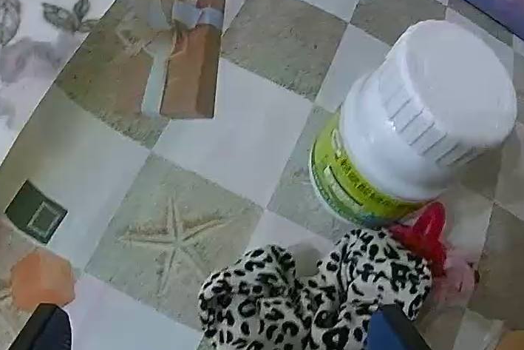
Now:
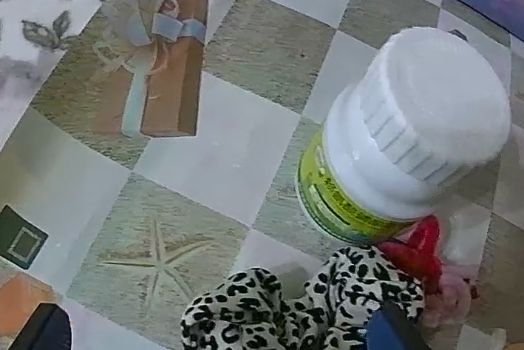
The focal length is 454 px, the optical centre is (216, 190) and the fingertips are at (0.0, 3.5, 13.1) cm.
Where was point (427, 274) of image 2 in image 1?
[433, 257]
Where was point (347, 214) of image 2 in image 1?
[361, 195]
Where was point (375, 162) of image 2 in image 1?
[390, 144]
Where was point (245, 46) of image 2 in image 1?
[261, 35]
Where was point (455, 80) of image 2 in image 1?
[467, 69]
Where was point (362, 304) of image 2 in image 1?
[373, 281]
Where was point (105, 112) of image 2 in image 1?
[125, 94]
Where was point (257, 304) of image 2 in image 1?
[274, 279]
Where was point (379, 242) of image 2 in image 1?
[388, 224]
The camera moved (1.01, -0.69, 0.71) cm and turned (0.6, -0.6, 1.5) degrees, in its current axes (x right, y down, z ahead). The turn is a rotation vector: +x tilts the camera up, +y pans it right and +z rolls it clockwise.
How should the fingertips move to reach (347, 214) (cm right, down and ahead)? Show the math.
In image 1: (361, 195)
Lens distortion: too large to triangulate
Depth ≈ 16.9 cm
Right of the camera ≈ 5.1 cm
Down from the camera ≈ 0.9 cm
Offset = (right, down, depth) - fingertips = (5.1, 0.9, 16.9) - (0.0, 3.5, 13.1) = (5.1, -2.6, 3.8) cm
If I closed now, would that point be between the fingertips? no
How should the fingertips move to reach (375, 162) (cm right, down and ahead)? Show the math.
In image 1: (390, 144)
Lens distortion: too large to triangulate
Depth ≈ 14.0 cm
Right of the camera ≈ 5.1 cm
Down from the camera ≈ -0.9 cm
Offset = (right, down, depth) - fingertips = (5.1, -0.9, 14.0) - (0.0, 3.5, 13.1) = (5.1, -4.4, 0.9) cm
If I closed now, would that point be between the fingertips? no
